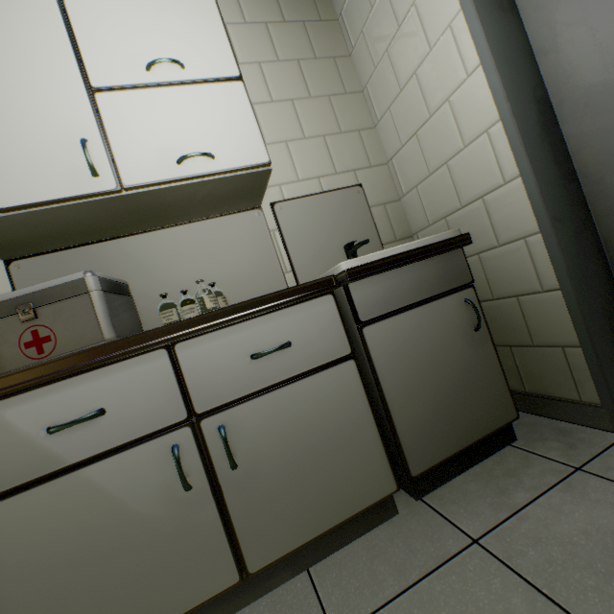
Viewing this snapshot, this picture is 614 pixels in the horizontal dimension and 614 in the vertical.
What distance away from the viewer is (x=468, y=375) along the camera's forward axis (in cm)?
131

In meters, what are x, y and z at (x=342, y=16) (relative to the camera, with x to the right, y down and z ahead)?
(0.23, -1.87, 1.98)

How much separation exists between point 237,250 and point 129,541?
4.14 feet

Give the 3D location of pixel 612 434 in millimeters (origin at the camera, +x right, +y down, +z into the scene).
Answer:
(1223, 509, 1229)

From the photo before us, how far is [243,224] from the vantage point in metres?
1.69

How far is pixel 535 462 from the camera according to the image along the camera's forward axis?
121 cm

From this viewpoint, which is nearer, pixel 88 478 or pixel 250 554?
pixel 88 478

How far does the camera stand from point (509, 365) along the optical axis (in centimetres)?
161

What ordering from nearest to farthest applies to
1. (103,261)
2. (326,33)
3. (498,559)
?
(498,559), (103,261), (326,33)

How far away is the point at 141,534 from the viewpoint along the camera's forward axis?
92 cm

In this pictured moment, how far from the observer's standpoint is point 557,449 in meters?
1.25

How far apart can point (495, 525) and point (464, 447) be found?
11.8 inches

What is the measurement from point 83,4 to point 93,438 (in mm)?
1605

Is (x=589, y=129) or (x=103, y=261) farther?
(x=103, y=261)

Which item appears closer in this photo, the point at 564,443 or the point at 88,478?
the point at 88,478

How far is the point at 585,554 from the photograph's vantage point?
0.82 m

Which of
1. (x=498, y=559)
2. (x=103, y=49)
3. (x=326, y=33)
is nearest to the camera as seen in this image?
(x=498, y=559)

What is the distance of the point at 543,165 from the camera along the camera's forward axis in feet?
4.08

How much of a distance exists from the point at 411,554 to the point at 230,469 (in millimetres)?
647

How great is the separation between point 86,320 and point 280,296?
664mm

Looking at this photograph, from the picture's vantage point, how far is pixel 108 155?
1.15 meters

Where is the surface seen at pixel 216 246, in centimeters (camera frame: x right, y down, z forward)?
(-48, -32, 164)

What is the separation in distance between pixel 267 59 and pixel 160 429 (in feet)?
6.80
